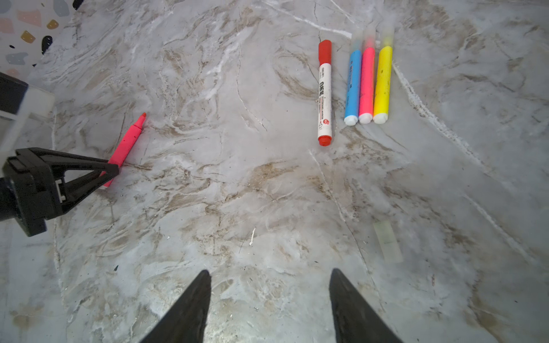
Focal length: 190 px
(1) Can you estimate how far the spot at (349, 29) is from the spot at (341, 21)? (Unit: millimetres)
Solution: 21mm
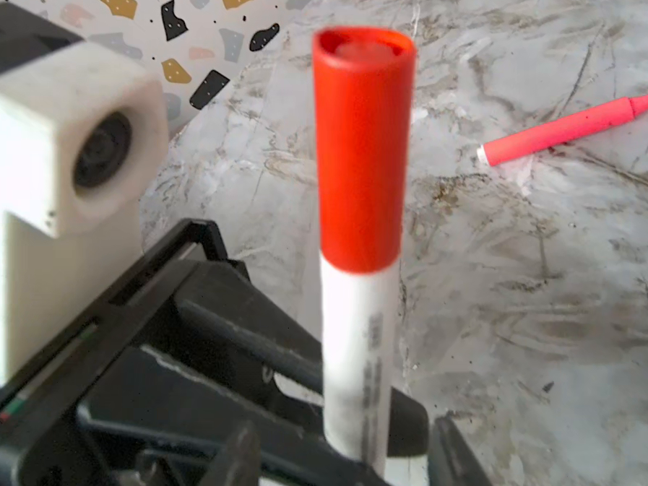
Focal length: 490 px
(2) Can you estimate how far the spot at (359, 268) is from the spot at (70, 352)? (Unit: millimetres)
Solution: 94mm
